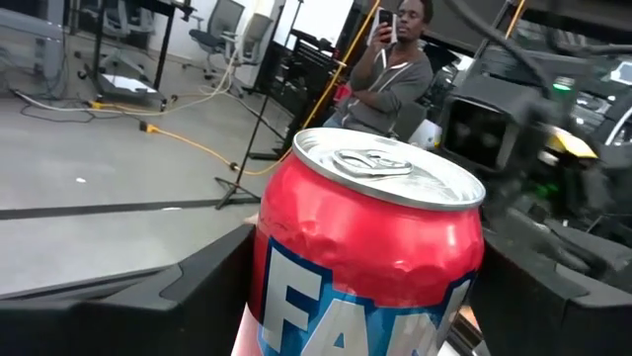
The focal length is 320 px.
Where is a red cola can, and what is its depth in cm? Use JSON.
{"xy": [369, 237], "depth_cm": 6.9}
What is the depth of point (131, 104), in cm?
280.8
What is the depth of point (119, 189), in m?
1.812
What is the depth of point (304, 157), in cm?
7.9
